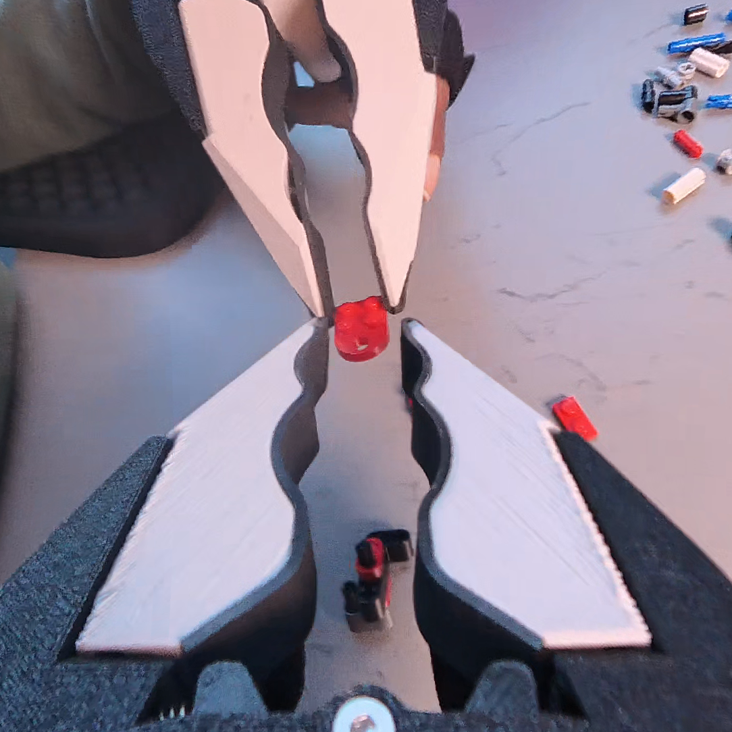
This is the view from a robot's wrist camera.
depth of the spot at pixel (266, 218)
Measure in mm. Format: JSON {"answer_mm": 160}
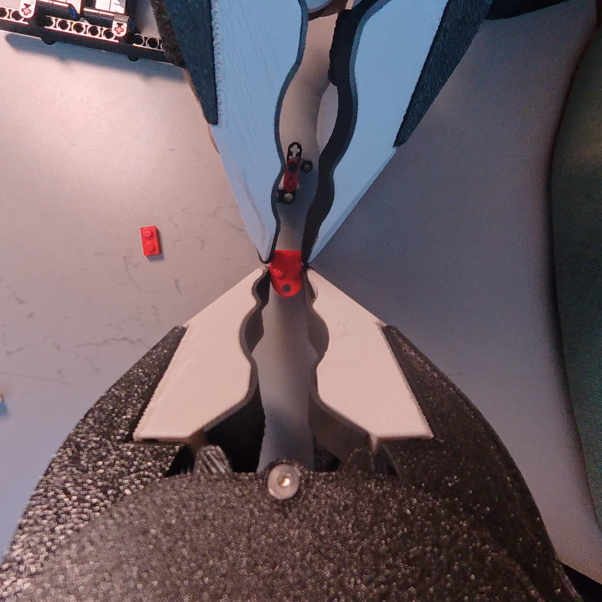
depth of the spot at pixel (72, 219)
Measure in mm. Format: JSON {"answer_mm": 154}
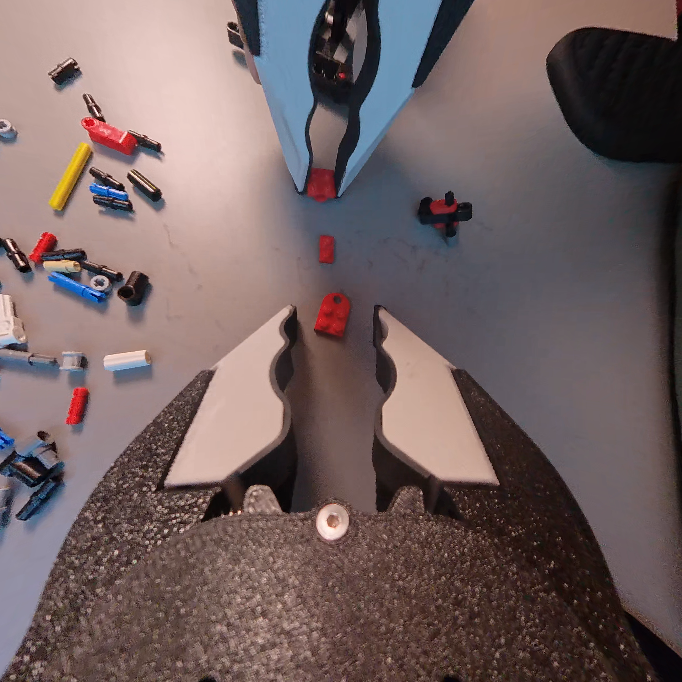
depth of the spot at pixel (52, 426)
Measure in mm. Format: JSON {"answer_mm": 123}
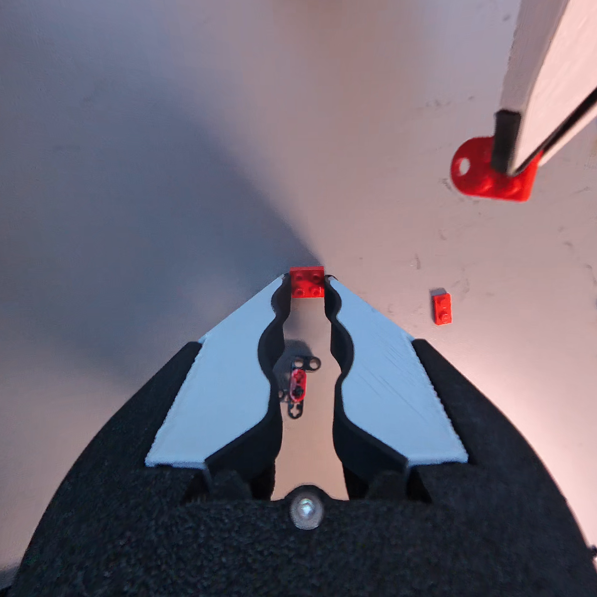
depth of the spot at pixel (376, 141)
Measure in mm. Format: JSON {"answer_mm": 143}
